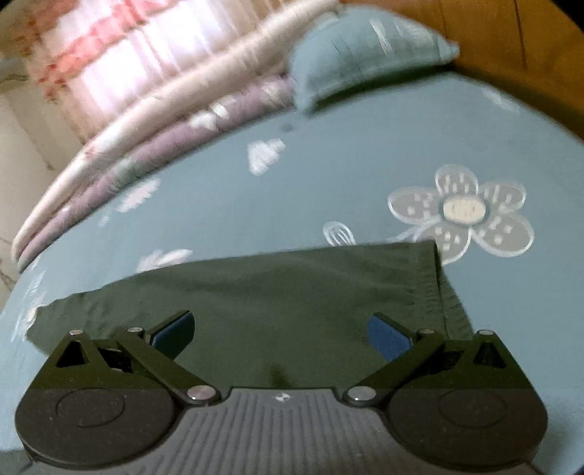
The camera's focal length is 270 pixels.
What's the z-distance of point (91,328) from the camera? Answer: 32.8 cm
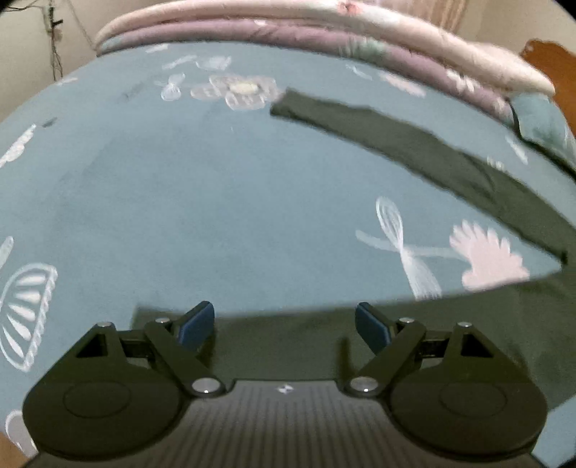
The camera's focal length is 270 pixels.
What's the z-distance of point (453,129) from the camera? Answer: 47.2 cm
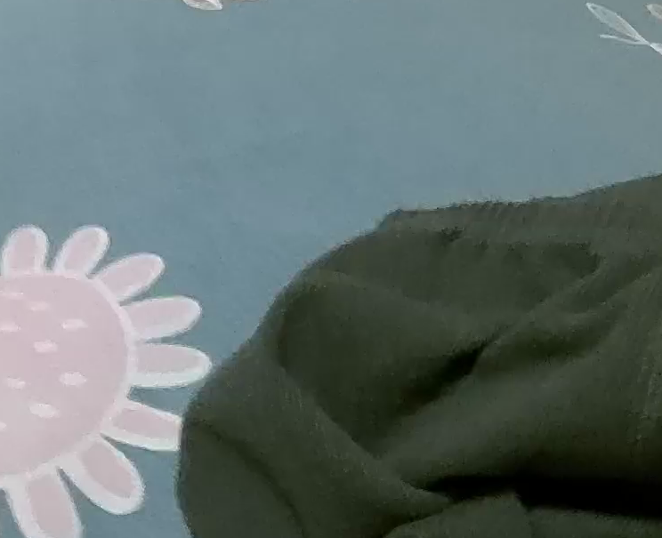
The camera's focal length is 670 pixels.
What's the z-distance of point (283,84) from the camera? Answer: 32.7 cm
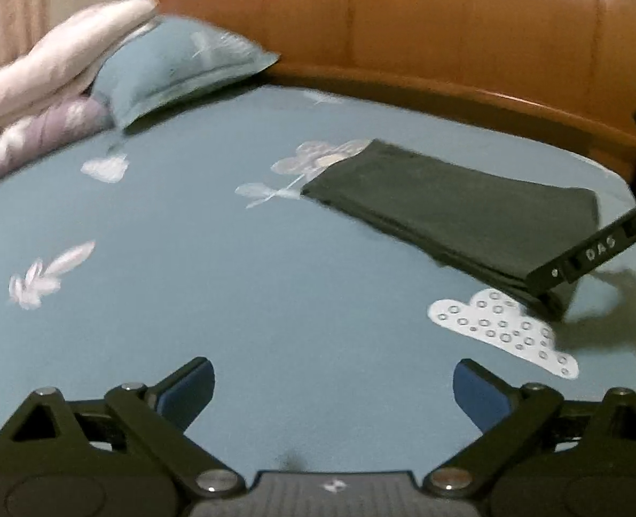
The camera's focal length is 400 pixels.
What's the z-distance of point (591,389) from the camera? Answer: 22.7 cm
